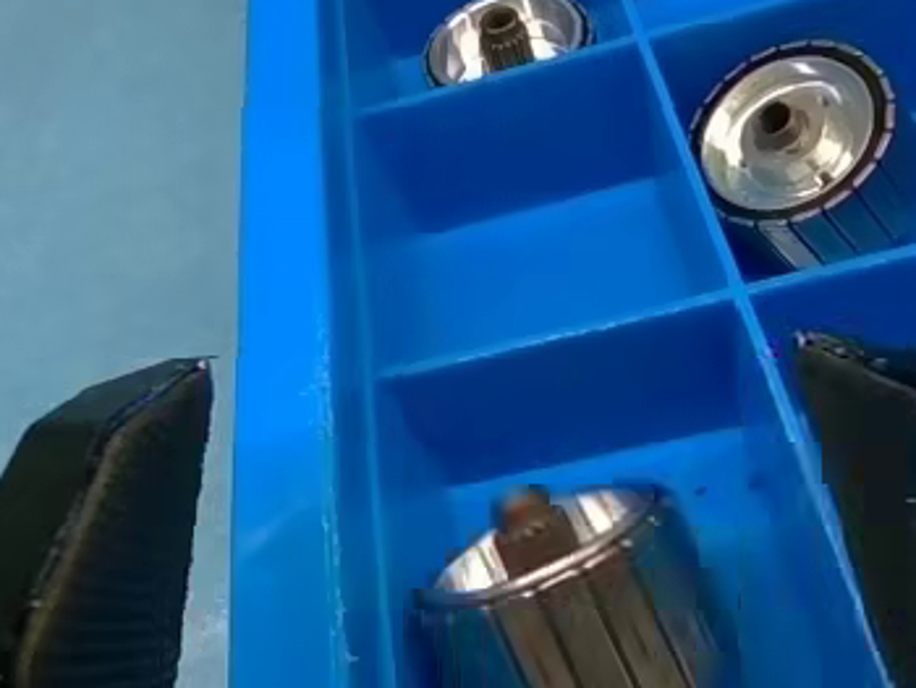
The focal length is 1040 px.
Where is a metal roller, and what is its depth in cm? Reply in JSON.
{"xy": [569, 636], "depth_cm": 12.6}
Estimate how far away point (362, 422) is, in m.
0.140
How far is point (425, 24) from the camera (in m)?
0.237
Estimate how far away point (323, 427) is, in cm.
13.0
